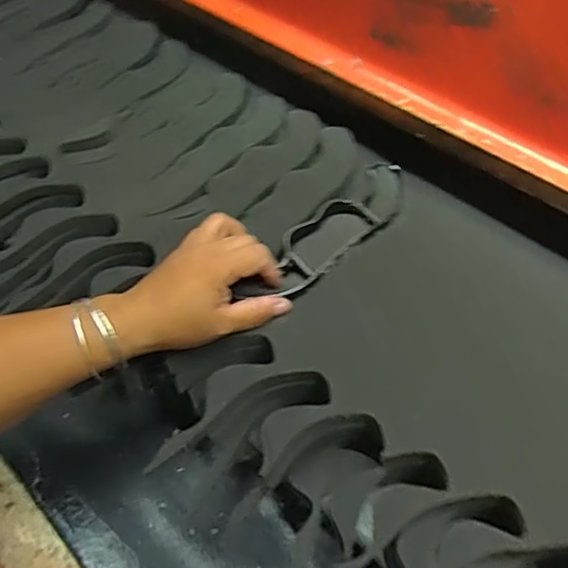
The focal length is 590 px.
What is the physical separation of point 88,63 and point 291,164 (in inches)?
11.17

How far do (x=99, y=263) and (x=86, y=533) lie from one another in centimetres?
21.5

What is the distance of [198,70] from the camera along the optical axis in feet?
2.187

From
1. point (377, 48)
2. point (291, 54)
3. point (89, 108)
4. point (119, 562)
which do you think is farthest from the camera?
point (89, 108)

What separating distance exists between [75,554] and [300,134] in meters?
0.405

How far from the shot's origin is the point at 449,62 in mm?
468

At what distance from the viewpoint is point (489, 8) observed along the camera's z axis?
411mm

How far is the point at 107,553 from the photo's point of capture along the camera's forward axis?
1.549 ft

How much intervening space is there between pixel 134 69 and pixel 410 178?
1.111 feet

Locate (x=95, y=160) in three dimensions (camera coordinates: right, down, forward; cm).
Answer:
(-18.9, -12.6, 60.5)

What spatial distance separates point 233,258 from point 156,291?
6.1 centimetres

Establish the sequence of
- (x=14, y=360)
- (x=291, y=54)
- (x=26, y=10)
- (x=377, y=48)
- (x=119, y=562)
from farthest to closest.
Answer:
(x=26, y=10) → (x=291, y=54) → (x=377, y=48) → (x=119, y=562) → (x=14, y=360)

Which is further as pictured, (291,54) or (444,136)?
(291,54)

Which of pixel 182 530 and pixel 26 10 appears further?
pixel 26 10

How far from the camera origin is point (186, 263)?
46.4 centimetres

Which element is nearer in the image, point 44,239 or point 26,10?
point 44,239

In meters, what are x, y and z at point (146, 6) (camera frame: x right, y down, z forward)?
(-0.164, -0.334, 0.697)

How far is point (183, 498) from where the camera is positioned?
50.0 centimetres

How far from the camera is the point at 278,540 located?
0.479 metres

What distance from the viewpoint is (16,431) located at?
523 mm

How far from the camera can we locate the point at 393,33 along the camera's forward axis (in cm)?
49.2

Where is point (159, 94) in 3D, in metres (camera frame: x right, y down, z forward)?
(-0.136, -0.210, 0.646)

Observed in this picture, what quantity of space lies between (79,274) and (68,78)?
262 millimetres
